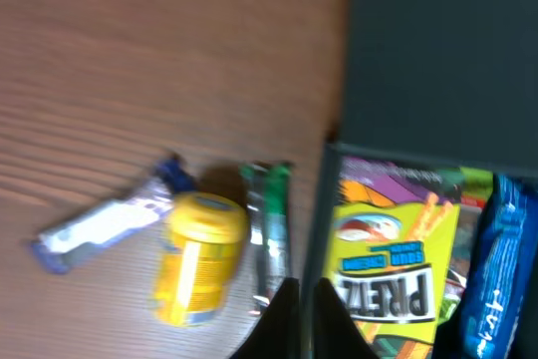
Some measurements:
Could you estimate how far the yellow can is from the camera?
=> 22.9 centimeters
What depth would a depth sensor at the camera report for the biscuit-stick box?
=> 20.4 centimeters
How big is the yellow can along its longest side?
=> 9.9 centimeters
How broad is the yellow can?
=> 5.3 centimeters
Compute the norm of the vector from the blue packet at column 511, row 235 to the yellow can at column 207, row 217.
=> 23.4 centimeters
